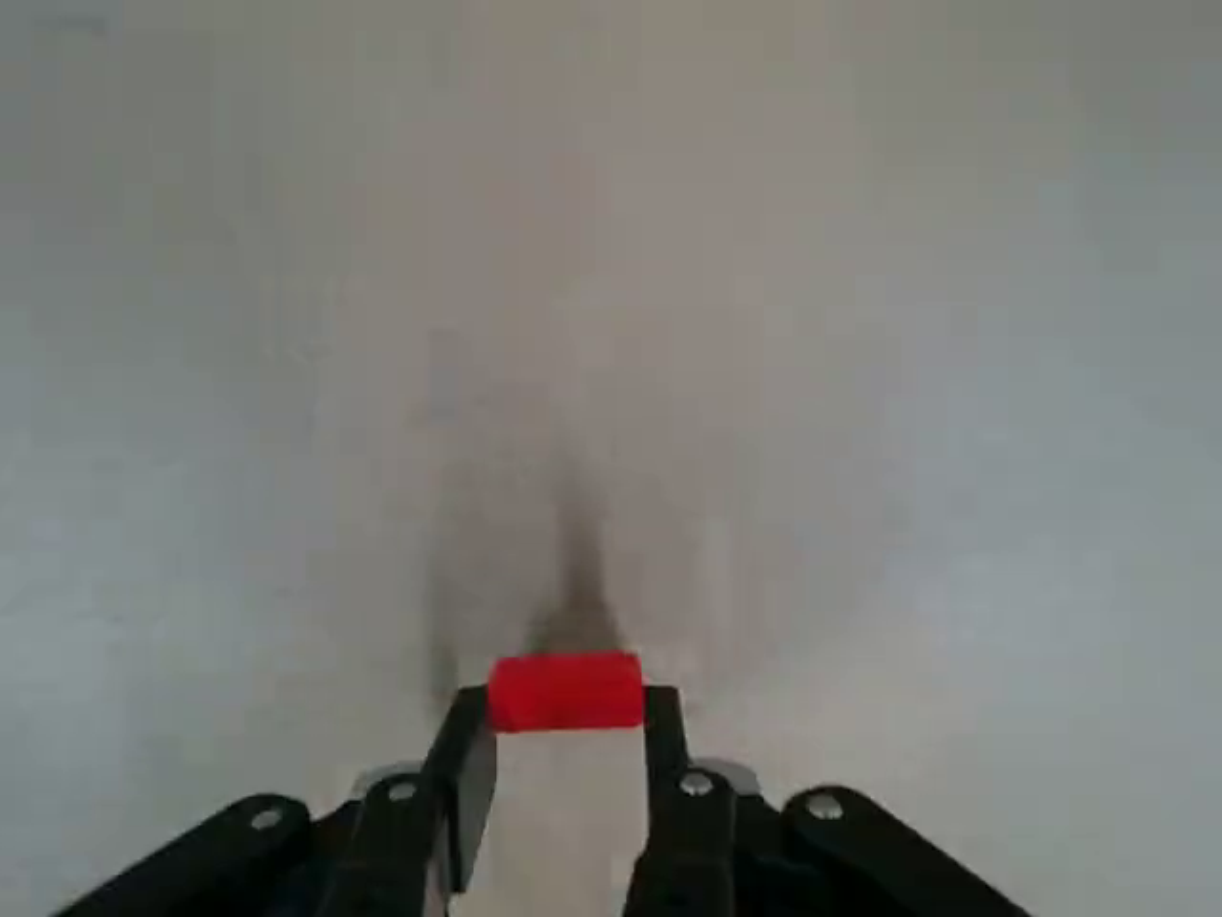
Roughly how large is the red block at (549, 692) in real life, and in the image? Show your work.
Actual size ≈ 3.0 cm
Endpoints: (489, 694), (642, 690)
Apparent size = √((642 - 489)² + (694 - 690)²) = 153 px
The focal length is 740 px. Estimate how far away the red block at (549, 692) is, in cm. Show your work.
Distance from the camera = focal length × actual size / apparent size = 740 × 3.0 / 153 = 14.5 cm
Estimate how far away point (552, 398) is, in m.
0.16
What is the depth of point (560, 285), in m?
0.16
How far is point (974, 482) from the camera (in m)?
0.17
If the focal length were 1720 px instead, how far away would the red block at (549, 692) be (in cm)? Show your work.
Distance from the camera = focal length × actual size / apparent size = 1720 × 3.0 / 153 = 33.7 cm
